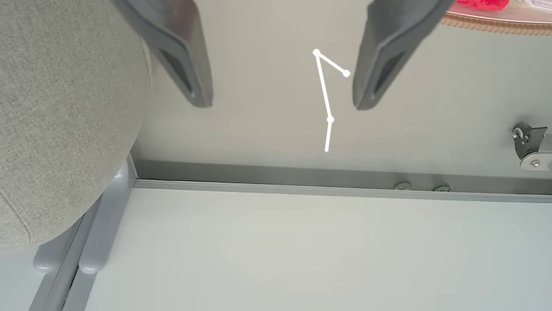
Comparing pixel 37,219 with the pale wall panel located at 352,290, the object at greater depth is the pale wall panel located at 352,290.
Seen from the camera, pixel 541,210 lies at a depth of 27.2 inches.
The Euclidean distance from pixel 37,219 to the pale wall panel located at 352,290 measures 17.5 inches.
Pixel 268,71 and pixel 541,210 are 24.4 inches apart.
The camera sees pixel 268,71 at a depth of 22.1 inches.
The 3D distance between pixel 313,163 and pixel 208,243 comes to 10.3 inches.
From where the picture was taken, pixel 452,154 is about 28.1 inches away.
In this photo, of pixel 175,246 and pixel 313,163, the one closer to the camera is pixel 175,246.
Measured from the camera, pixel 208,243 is 23.9 inches away.
